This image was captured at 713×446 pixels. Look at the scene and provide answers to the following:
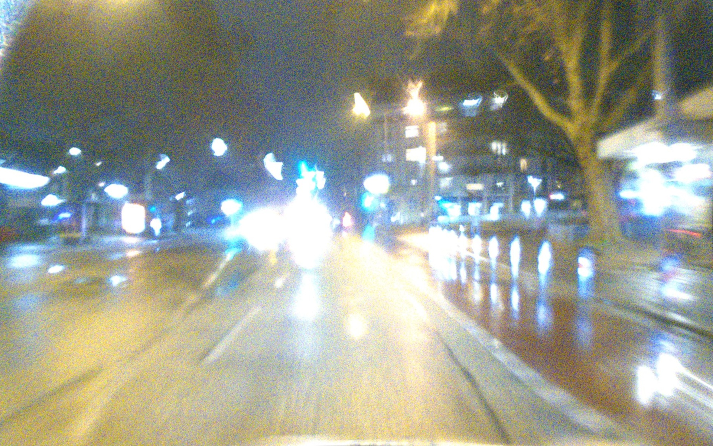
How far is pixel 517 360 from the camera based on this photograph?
6.01 metres

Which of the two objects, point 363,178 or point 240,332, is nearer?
point 240,332

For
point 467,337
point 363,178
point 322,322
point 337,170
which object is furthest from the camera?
point 363,178

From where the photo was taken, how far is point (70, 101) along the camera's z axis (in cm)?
3876

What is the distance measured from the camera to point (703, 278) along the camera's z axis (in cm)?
892

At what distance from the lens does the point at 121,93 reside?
3520 centimetres

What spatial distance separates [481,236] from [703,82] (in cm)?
722

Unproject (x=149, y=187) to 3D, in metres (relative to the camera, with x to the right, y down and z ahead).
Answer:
(-19.25, -2.72, 54.19)

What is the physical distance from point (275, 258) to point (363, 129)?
40.7 m

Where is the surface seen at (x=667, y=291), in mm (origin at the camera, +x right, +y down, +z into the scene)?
(4592, 1040, 9026)

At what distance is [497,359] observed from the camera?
20.0ft

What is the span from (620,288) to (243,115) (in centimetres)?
4464

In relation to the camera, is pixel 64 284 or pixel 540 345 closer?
pixel 540 345

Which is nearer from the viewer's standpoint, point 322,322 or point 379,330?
point 379,330

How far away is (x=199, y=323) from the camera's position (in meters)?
7.74

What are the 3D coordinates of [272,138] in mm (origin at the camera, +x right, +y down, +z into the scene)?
(-9637, -8313, 64298)

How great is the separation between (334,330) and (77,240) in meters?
30.1

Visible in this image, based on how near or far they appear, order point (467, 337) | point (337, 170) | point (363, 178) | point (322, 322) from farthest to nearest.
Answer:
point (363, 178) → point (337, 170) → point (322, 322) → point (467, 337)

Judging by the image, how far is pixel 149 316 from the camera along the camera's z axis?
819 cm

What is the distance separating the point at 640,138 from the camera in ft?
51.7

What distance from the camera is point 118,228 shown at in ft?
161

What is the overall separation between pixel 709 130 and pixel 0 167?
30.5 meters

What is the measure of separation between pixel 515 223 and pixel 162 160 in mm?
44884
